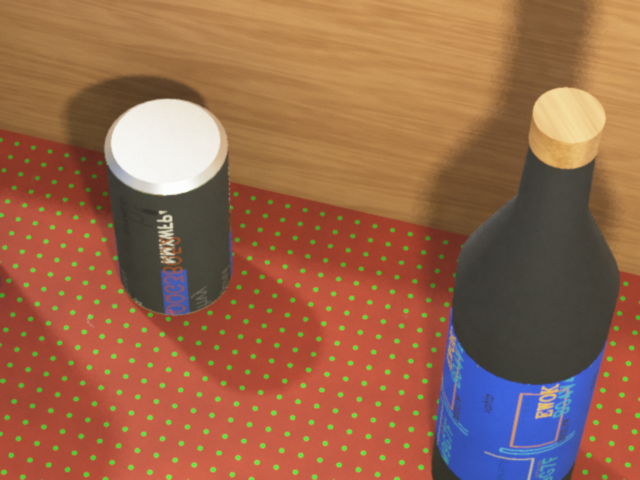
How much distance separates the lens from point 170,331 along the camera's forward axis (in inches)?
41.52

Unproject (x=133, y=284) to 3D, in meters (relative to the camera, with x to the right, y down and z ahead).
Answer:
(-0.106, 0.025, 1.047)

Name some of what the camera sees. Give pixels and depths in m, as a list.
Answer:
- bottle (530, 312): 0.824 m

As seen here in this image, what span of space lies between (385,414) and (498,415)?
0.476 feet

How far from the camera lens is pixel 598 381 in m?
1.039

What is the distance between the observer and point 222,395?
3.379 feet

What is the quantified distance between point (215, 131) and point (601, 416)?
0.268 m

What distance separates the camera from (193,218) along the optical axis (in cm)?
98.7

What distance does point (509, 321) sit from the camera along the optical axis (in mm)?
830

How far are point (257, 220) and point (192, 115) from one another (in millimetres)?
128

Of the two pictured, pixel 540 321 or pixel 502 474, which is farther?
pixel 502 474

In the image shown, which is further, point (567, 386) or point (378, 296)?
point (378, 296)

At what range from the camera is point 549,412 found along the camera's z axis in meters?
0.883

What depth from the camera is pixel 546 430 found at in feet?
2.945

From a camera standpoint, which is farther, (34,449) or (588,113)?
(34,449)

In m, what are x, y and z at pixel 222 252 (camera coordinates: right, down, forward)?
(-0.055, 0.007, 1.035)

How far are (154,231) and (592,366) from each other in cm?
25.8

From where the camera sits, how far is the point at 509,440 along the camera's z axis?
90.4 centimetres
